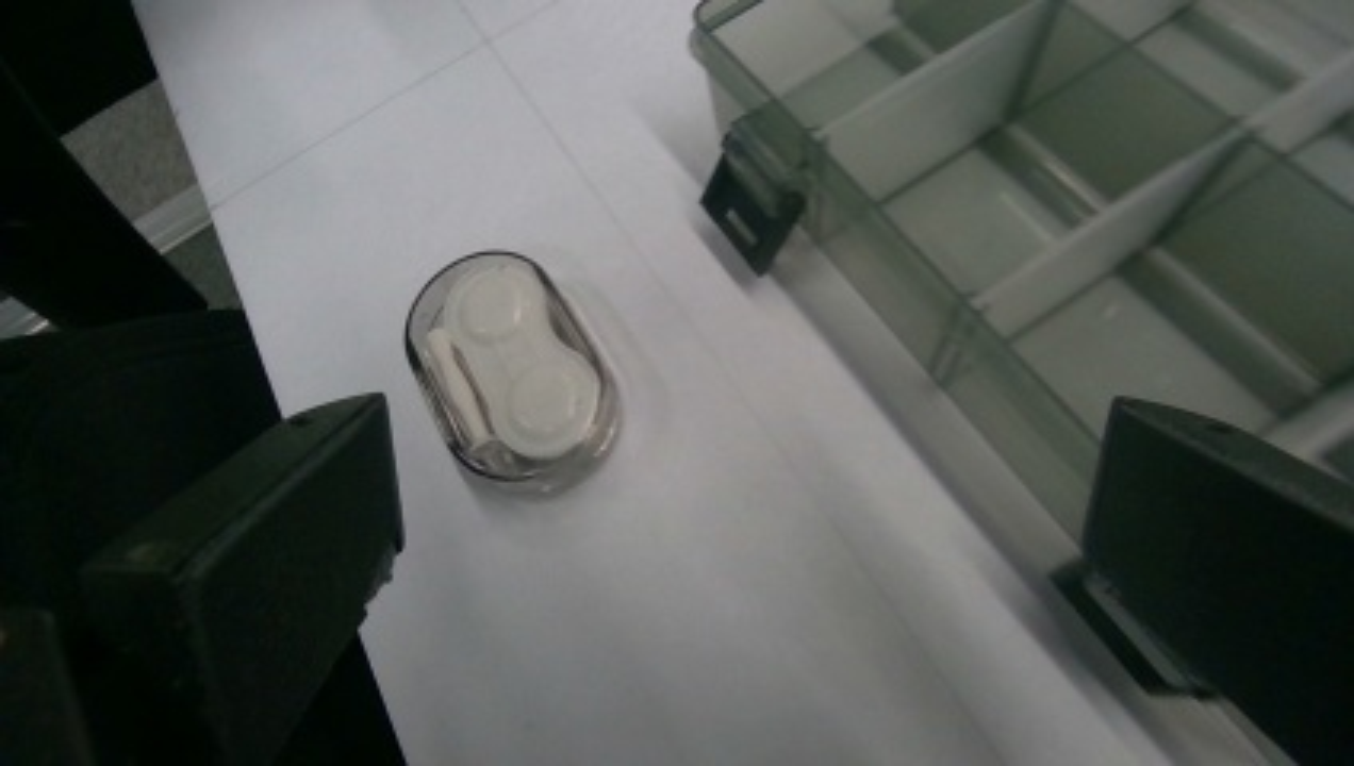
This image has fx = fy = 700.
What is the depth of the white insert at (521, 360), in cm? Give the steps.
Physical size ≈ 2.9 cm
Opposite edges: (455, 401), (558, 338)
Size in the image = √((558 − 455)² + (401 − 338)²) = 121 px
Depth = focal length × physical size / size in the image = 700 × 2.9 / 121 = 16.8 cm
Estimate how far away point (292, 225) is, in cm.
21.7
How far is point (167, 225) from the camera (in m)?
1.11
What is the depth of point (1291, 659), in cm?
6.5
